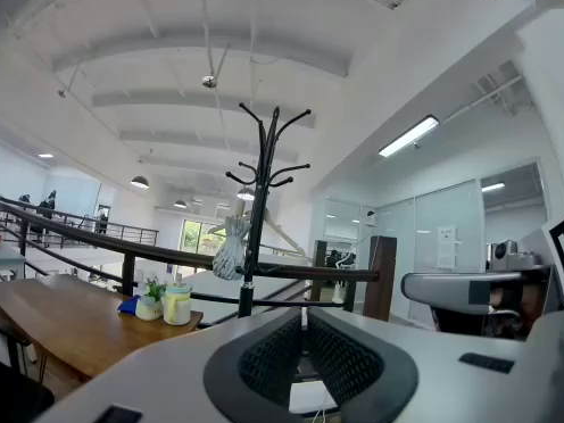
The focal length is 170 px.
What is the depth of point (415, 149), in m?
2.717
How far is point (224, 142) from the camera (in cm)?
399.8
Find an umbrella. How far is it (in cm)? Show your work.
Position in the image: (233, 251)
Edge pixels: (224, 279), (238, 217)
Apparent size = sqrt((238 - 224)^2 + (279 - 217)^2) = 64 px
Physical size ≈ 21.4 cm
Depth = focal length * physical size / apparent size = 170 * 21.4 / 64 = 56.8 cm
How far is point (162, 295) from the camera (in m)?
0.622
